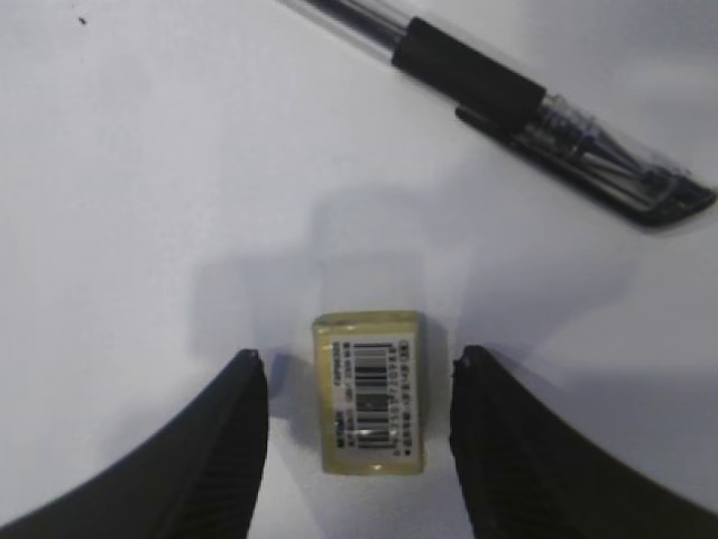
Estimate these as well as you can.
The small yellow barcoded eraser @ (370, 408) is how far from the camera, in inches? About 4.5 inches.
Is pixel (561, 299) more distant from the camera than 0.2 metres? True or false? False.
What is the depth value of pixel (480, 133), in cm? About 11.8 centimetres.
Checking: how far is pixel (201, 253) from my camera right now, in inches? About 5.0 inches.
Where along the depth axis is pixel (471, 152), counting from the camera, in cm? About 11.8 centimetres.
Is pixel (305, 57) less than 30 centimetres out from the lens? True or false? True.
